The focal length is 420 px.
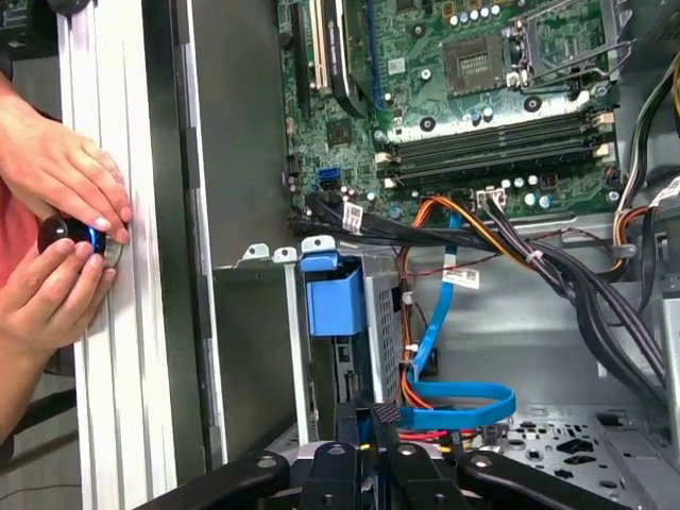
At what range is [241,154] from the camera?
27.7cm

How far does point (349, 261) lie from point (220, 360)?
0.083 metres

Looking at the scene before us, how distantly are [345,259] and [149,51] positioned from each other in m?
0.151

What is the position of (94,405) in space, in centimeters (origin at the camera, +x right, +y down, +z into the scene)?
(-27.3, 16.4, 46.8)

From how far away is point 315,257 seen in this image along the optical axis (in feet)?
0.665

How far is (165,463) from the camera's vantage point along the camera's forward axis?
0.435 meters

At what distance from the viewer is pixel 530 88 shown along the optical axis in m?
0.301

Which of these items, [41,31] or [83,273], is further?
[41,31]

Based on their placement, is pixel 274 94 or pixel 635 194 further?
pixel 274 94

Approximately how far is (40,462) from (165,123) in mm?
1445

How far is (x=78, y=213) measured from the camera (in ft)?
1.364

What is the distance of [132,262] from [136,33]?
0.249 m

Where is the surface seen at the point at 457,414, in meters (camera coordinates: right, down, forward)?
(0.049, 0.063, 0.171)

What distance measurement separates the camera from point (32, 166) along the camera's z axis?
1.376 ft

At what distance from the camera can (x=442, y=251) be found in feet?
1.063

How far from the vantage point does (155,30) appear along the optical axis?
21.8cm

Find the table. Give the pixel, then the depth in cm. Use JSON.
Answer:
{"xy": [111, 352], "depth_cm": 46.2}

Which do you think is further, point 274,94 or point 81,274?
point 81,274
